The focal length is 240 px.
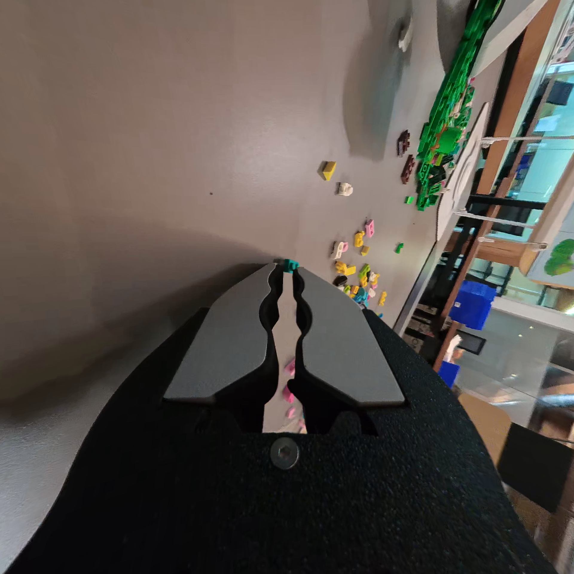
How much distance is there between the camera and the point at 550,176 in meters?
3.608

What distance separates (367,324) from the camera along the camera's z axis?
0.088 m

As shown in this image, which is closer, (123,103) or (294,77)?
(123,103)

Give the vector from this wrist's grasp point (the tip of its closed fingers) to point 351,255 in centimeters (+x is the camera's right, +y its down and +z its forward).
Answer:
(5.9, -1.9, 7.9)

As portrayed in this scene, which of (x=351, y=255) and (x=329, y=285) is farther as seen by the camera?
(x=351, y=255)

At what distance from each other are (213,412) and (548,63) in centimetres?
118.7

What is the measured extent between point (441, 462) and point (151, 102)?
0.397 feet

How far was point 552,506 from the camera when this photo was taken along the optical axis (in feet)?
3.371

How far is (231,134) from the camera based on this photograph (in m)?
0.095

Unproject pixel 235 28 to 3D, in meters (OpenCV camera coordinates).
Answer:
(-0.018, -0.089, 0.083)

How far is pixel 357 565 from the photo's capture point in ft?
0.121

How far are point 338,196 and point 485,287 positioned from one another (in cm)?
227.7

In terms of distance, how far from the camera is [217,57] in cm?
8.2

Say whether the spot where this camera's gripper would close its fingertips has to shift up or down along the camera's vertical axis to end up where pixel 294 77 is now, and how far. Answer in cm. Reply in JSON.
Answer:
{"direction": "up", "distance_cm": 8.5}

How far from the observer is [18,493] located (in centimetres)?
8.0

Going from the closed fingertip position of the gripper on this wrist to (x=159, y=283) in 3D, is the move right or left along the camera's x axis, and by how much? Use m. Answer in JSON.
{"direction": "left", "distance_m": 0.050}

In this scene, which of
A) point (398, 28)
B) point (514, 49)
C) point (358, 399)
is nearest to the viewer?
point (358, 399)

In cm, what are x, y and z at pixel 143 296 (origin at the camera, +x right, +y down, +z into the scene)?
(-5.4, 0.3, 9.0)

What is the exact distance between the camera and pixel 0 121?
0.054 meters

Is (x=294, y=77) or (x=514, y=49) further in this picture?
(x=514, y=49)

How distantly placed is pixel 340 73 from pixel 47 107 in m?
0.133

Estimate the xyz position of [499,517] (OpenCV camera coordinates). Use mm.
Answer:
(39, 43, 45)

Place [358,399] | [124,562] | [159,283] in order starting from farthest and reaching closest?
1. [159,283]
2. [358,399]
3. [124,562]

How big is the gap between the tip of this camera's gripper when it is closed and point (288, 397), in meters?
0.131

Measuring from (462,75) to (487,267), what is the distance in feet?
14.408

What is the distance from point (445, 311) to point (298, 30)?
6.087ft

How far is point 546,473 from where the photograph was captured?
1.087 meters
